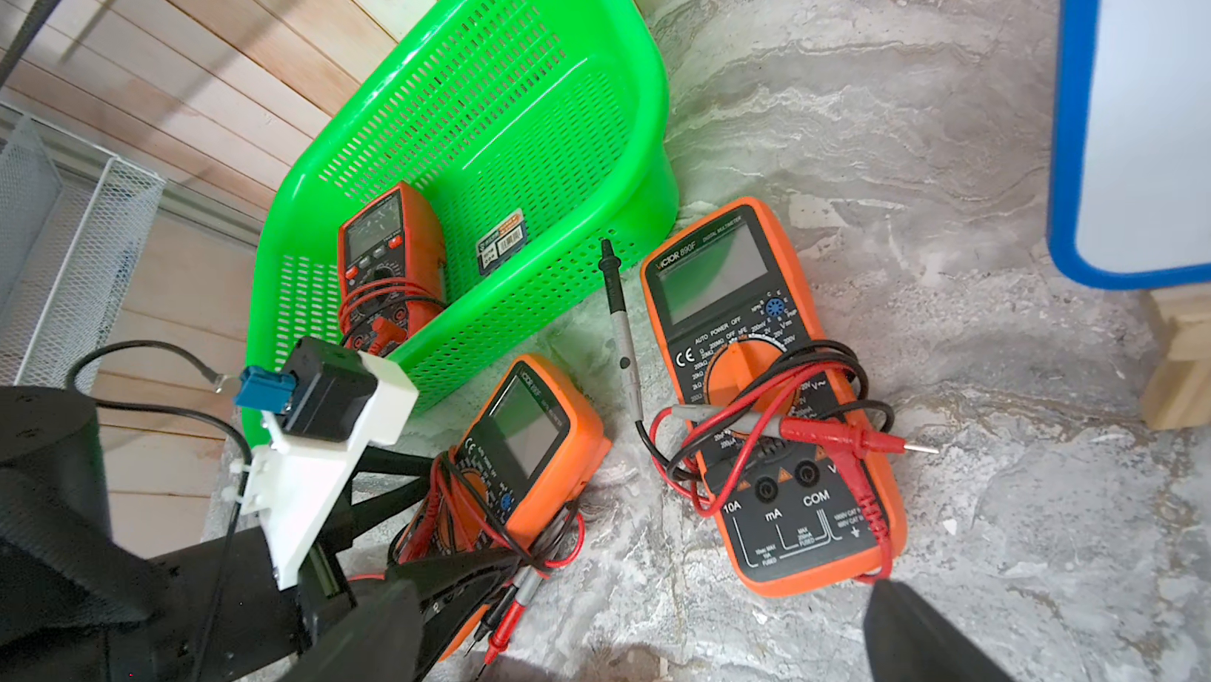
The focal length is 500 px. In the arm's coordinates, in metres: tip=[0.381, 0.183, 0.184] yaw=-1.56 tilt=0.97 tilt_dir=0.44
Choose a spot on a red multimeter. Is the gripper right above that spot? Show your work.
Red multimeter: at (387, 253)
Spot straight below the gripper: (823, 579)
Offset right in the image: about -0.307 m
Offset up in the image: about 0.211 m
Image right, in the arm's axes = (cos(yaw), sin(yaw)) = (cos(-1.56), sin(-1.56)) = (0.011, -1.000)
Image up, in the arm's axes = (-sin(yaw), cos(yaw)) = (1.000, 0.011)
Move = offset right * image right + offset up * image up = -0.307 * (0.011, -1.000) + 0.211 * (1.000, 0.011) = (0.208, 0.309) m
New position = tip + move = (0.381, 0.183) + (0.208, 0.309) = (0.589, 0.492) m
Distance to move = sqrt(0.208^2 + 0.309^2) = 0.372 m
Lined up (within 0.02 m)? 0.372 >= 0.02, so no
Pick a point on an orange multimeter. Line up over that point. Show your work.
Orange multimeter: at (532, 422)
Spot straight below the gripper: (823, 579)
Offset right in the image: about -0.148 m
Offset up in the image: about 0.072 m
Image right, in the arm's axes = (cos(yaw), sin(yaw)) = (cos(-1.56), sin(-1.56)) = (0.011, -1.000)
Image up, in the arm's axes = (-sin(yaw), cos(yaw)) = (1.000, 0.011)
Move = offset right * image right + offset up * image up = -0.148 * (0.011, -1.000) + 0.072 * (1.000, 0.011) = (0.070, 0.149) m
New position = tip + move = (0.381, 0.183) + (0.070, 0.149) = (0.451, 0.332) m
Distance to move = sqrt(0.070^2 + 0.149^2) = 0.165 m
Lined up already (within 0.02 m)? 0.165 >= 0.02, so no
